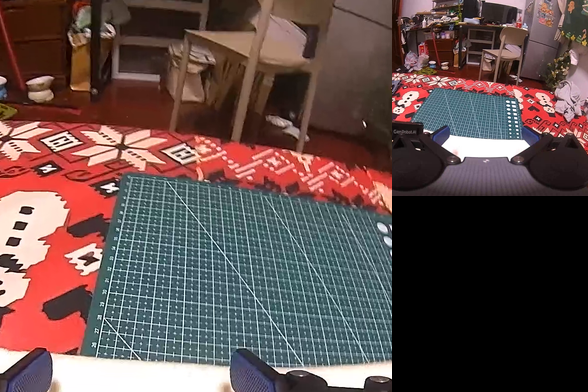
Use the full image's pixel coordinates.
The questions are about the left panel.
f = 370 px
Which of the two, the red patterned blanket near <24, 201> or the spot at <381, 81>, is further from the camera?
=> Looks like the spot at <381, 81>.
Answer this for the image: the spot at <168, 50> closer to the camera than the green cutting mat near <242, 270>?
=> No.
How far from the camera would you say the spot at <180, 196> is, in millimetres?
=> 324 millimetres from the camera.
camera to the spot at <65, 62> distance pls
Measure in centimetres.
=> Around 159 centimetres.
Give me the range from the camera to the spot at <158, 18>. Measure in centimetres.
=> Somewhere near 171 centimetres.
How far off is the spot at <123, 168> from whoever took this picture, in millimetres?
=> Its depth is about 347 millimetres.
